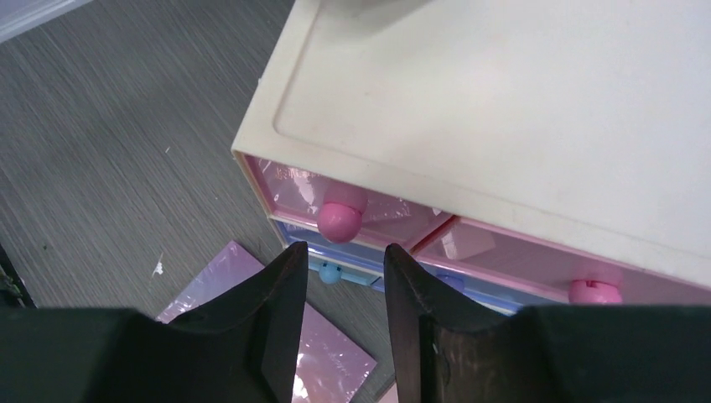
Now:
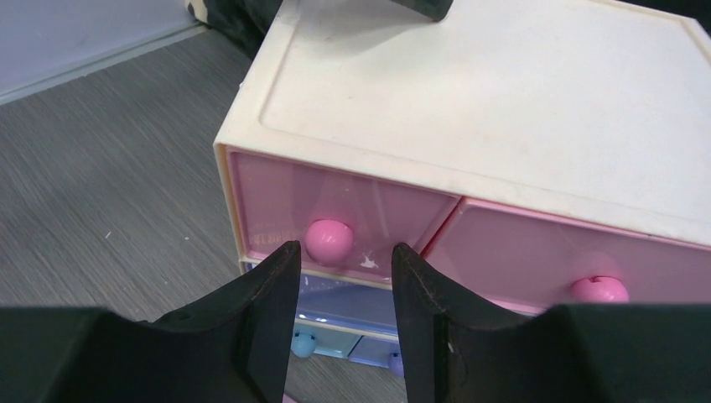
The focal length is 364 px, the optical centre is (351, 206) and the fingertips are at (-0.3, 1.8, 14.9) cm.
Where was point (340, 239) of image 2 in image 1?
[348, 221]
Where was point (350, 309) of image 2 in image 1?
[370, 254]
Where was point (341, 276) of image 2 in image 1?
[354, 241]
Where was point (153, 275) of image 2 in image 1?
[206, 191]
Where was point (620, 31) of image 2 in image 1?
out of view
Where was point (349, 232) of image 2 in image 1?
[356, 215]
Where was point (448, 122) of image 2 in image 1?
[461, 122]
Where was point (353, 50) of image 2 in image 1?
[374, 28]
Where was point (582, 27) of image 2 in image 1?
out of view
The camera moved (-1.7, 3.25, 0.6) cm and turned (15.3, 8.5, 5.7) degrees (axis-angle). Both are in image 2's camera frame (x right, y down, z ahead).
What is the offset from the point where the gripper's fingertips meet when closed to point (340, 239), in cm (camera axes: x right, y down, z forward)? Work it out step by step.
Same point in image 1: (348, 221)
Lens distortion: small
Without the rotation = (348, 221) rotated by (-15.3, -8.5, -5.7) degrees = (298, 326)
Disparity in y = 326 - 239 = 87 px
Pixels from centre = 326 - 206 = 120 px
Depth = (focal length × move down - pixels from centre × move ahead) / disparity = (364 × 3.25 - 120 × 0.6) / 87 = (1183 - 72) / 87 = 1111 / 87 = 12.8 cm
Right of the camera = (x - centre x) × depth / focal length = (340 - 351) × 12.8 / 364 = -0.4 cm
Down from the camera = (y - centre y) × depth / focal length = (239 - 206) × 12.8 / 364 = 1.2 cm
From the fingertips = (right, down, depth) - fingertips = (-0.4, 1.2, 12.8) - (-0.3, 1.8, 14.9) = (-0.1, -0.6, -2.1) cm
Between the fingers? no
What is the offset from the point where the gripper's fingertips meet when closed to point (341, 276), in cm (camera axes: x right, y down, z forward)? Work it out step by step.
Same point in image 1: (354, 241)
Lens distortion: small
Without the rotation = (354, 241) rotated by (-15.3, -8.5, -5.7) degrees = (307, 347)
Disparity in y = 347 - 276 = 71 px
Pixels from centre = 347 - 206 = 141 px
Depth = (focal length × move down - pixels from centre × move ahead) / disparity = (364 × 3.25 - 141 × 0.6) / 71 = (1183 - 84.6) / 71 = 1098.4 / 71 = 15.5 cm
Right of the camera = (x - centre x) × depth / focal length = (341 - 351) × 15.5 / 364 = -0.4 cm
Down from the camera = (y - centre y) × depth / focal length = (276 - 206) × 15.5 / 364 = 3.0 cm
From the fingertips = (right, down, depth) - fingertips = (-0.4, 3.0, 15.5) - (-0.3, 1.8, 14.9) = (-0.1, 1.2, 0.6) cm
Between the fingers? maybe
